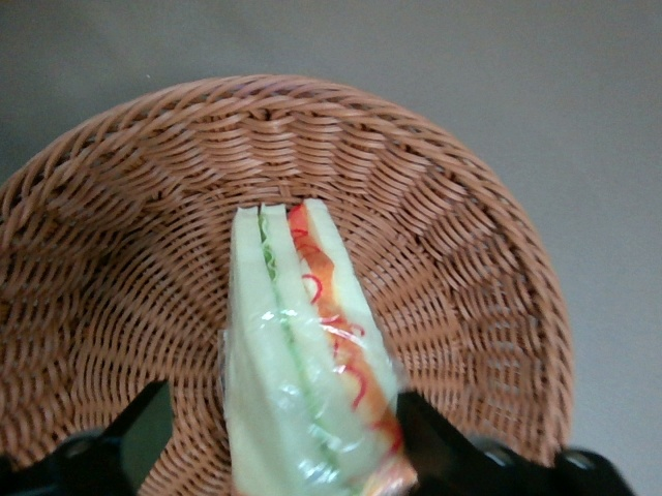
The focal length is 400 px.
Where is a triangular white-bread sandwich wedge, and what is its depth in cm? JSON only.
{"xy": [305, 362], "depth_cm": 14.1}
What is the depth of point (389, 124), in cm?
18.0
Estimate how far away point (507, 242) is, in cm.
19.3
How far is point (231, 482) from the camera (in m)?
0.221
